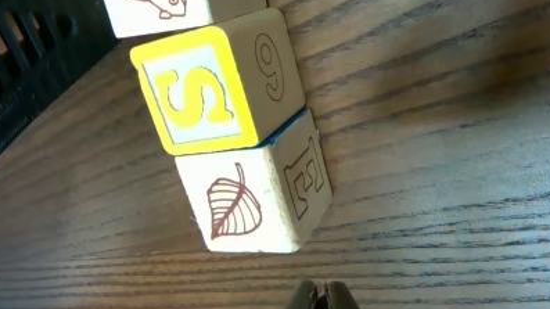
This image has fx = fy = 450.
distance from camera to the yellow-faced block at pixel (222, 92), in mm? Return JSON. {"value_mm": 107}
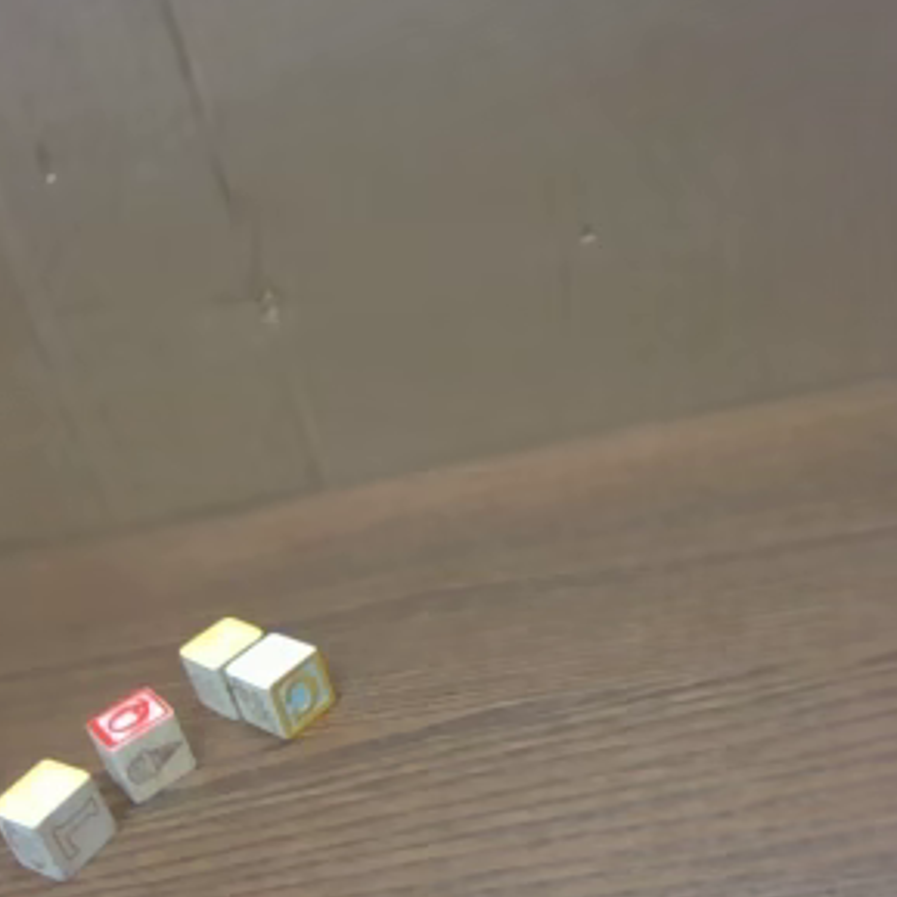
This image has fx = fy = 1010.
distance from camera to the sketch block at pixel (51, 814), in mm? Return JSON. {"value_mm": 380}
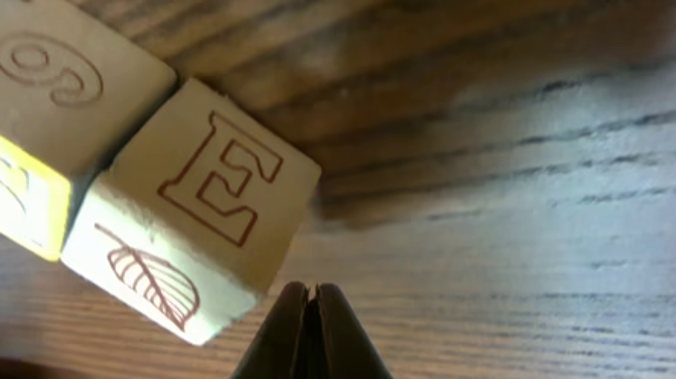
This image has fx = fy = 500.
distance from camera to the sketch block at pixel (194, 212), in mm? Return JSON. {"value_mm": 77}
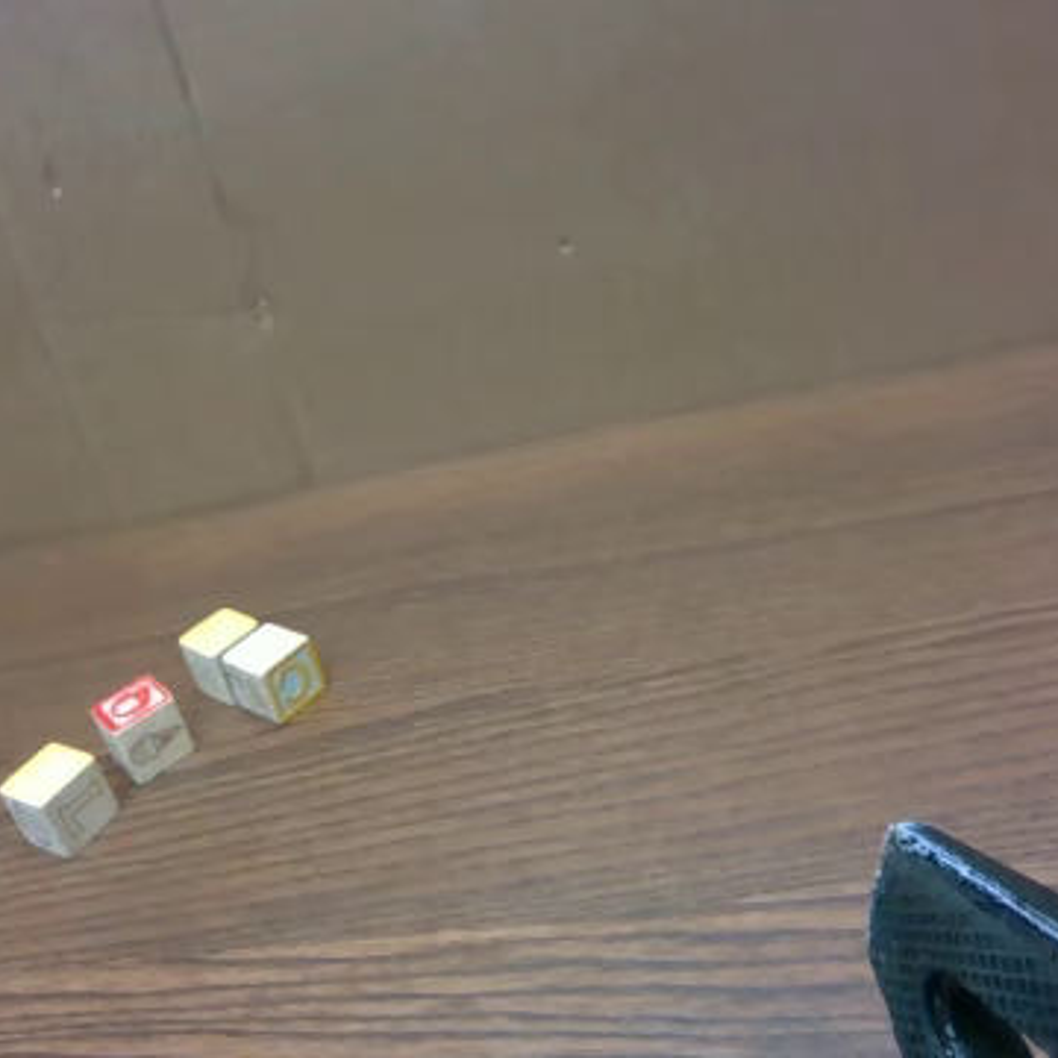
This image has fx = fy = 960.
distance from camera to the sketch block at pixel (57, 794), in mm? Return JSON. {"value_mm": 380}
